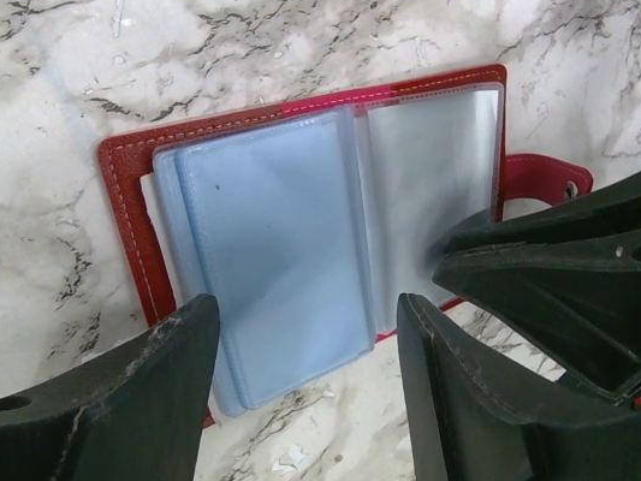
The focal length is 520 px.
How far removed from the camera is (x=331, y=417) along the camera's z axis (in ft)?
0.729

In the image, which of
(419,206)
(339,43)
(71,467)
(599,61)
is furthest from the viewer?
(599,61)

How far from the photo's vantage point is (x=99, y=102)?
0.146 meters

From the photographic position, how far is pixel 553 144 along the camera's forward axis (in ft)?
0.818

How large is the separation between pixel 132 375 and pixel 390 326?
14.6 cm

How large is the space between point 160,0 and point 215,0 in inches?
0.64

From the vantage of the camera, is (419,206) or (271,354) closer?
(271,354)

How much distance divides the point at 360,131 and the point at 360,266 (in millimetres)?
49

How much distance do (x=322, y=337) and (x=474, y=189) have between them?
0.299ft

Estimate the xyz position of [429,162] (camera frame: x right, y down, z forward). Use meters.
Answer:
(0.043, -0.030, 0.204)

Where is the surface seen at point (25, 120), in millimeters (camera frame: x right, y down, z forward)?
(-78, -32, 139)

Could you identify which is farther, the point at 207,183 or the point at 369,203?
the point at 369,203

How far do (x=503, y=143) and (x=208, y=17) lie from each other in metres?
0.135

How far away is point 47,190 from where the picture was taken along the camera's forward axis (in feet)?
0.478

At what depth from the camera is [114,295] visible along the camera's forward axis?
16.2cm

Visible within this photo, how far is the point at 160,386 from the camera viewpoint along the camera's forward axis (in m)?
0.096

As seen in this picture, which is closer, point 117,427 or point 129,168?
point 117,427

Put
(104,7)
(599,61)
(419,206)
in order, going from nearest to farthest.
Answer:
(104,7), (419,206), (599,61)

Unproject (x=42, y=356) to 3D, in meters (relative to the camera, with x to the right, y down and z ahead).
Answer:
(-0.083, 0.035, 0.156)

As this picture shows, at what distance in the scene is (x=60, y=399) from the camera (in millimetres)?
75

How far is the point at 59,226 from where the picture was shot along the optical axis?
0.149m

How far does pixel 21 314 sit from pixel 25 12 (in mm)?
81

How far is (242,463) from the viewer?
0.671 ft
